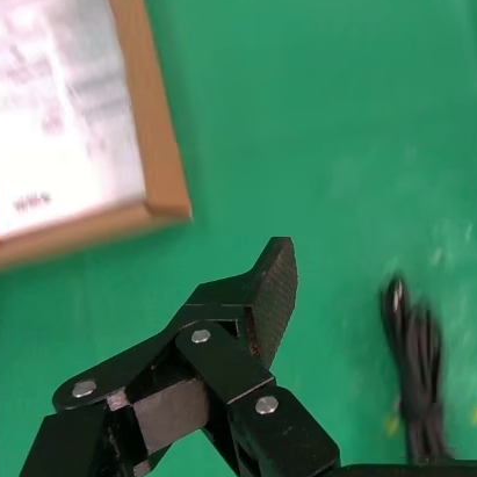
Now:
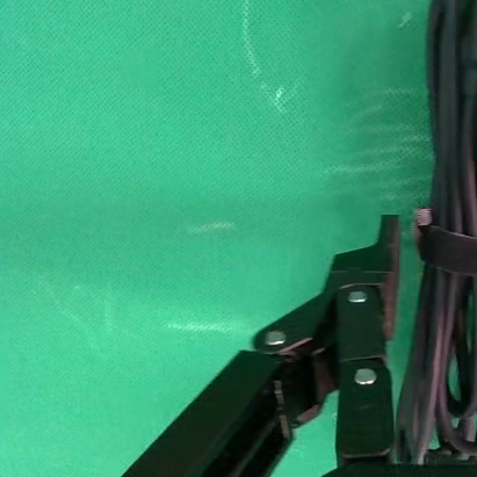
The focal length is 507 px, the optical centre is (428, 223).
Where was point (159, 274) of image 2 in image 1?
hidden
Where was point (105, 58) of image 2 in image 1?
hidden
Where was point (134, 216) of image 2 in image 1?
hidden
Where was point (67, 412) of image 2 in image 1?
out of view
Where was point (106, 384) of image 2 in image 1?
out of view
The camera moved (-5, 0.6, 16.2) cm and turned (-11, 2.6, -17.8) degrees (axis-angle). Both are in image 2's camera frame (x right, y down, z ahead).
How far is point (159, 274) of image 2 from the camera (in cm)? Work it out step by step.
In image 1: hidden, so can't triangulate
Depth by eye ≈ 19.8 cm
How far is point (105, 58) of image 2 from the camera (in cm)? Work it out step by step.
In image 1: hidden, so can't triangulate
Depth by eye ≈ 17.7 cm
